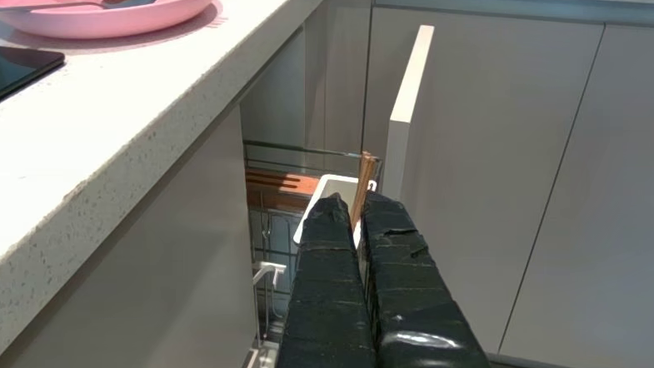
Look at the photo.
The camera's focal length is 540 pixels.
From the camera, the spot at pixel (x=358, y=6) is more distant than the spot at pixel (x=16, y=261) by 59.8 centimetres.
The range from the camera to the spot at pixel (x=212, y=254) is 49.3 centimetres.
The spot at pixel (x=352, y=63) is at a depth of 86.2 centimetres.
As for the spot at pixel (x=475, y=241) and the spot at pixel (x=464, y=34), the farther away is the spot at pixel (x=475, y=241).
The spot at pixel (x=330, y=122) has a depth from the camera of 91.8 centimetres.
